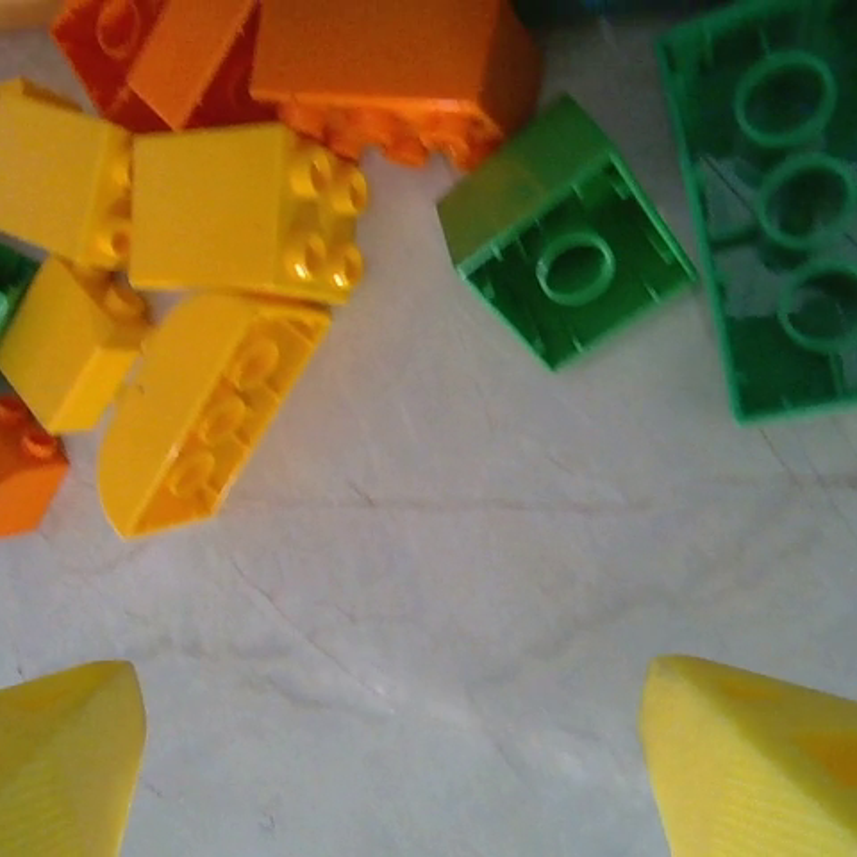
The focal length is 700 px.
If only the right half of the picture were kept, would the long green brick at 815,199 be cropped out?
A) no
B) yes
Answer: A
If this photo were rotated 90 degrees counterclockwise, would the smaller green brick at 570,232 be below or above the long green brick at 815,199?
A) above
B) below
Answer: B
Would the rounded yellow brick at 208,413 lead if the long green brick at 815,199 and the rounded yellow brick at 208,413 got reeled in toward the camera together?
A) yes
B) no
Answer: B
If a scanner bar swept this photo starting at its right side, which would it pass over later, the rounded yellow brick at 208,413 or the smaller green brick at 570,232?
A) the rounded yellow brick
B) the smaller green brick
Answer: A
A curtain is raised over the photo from its bottom edge. Which of the square yellow brick at 243,206 or the rounded yellow brick at 208,413 gets covered first?
A) the square yellow brick
B) the rounded yellow brick
Answer: B
